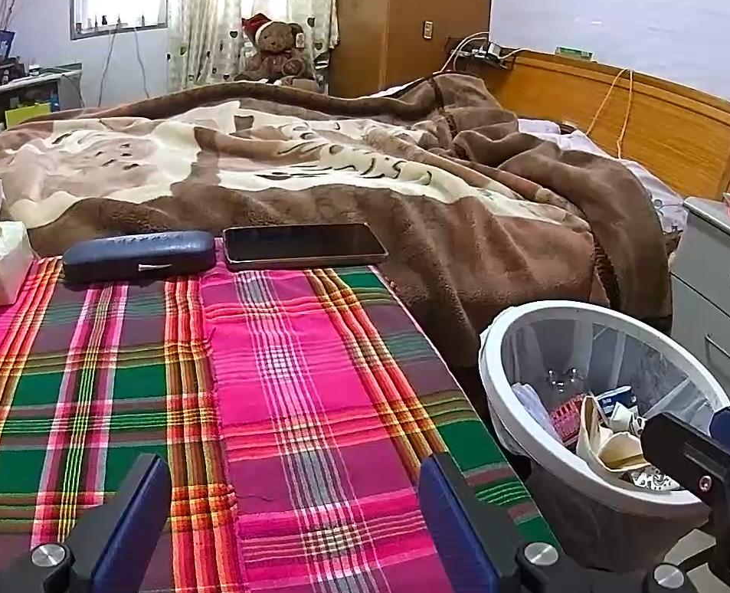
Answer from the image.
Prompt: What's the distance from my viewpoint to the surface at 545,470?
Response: 10.5 inches

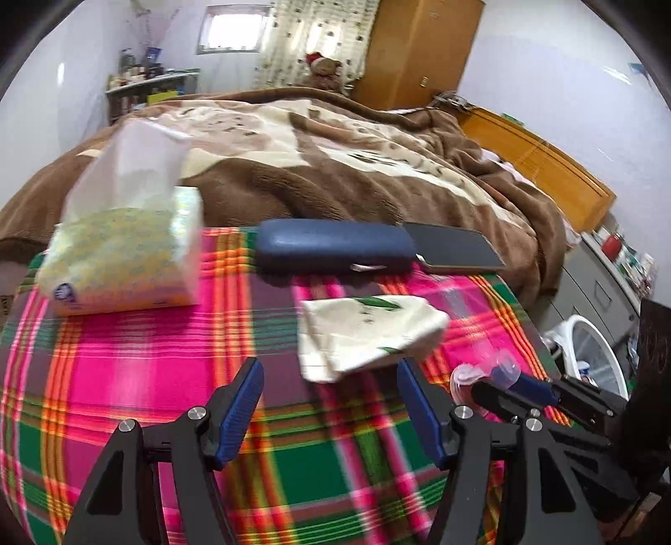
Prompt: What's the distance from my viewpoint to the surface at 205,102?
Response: 34.6 inches

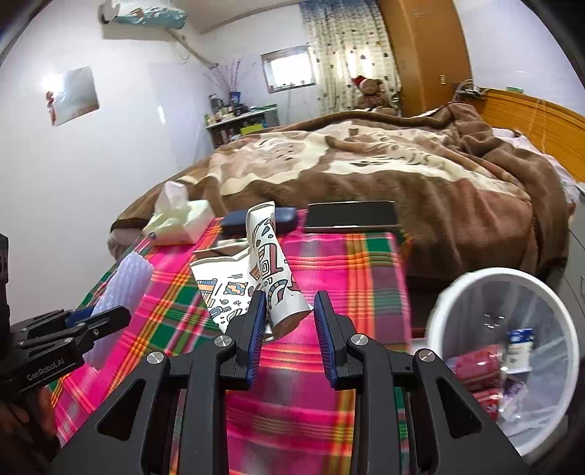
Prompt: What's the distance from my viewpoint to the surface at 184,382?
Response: 2.5 inches

